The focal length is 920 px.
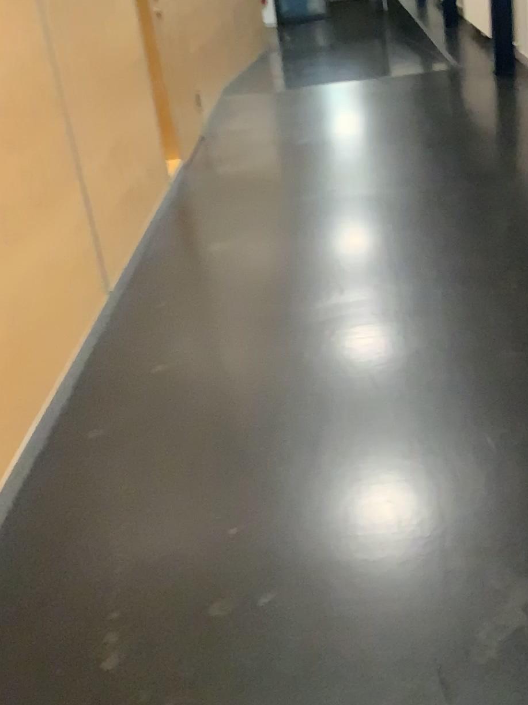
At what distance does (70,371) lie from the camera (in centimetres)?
329

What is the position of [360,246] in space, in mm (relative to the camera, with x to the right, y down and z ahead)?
(431, -475, 4072)

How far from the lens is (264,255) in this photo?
4.16m

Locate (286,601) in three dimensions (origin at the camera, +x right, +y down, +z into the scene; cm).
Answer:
(5, 55, 209)

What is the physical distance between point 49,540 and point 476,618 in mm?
1111

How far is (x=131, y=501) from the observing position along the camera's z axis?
99.8 inches

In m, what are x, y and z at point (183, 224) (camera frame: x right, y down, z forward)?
(-0.42, -0.66, 4.71)

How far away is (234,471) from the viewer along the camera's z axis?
2.60 m

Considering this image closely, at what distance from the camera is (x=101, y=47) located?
4088 mm

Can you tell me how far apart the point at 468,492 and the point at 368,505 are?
0.83 feet

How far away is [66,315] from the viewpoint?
3.35 m

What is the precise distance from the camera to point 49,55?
336cm

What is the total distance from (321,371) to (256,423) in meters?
0.35

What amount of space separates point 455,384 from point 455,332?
367 mm

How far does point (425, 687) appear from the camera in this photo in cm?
181

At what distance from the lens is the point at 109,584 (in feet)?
7.33
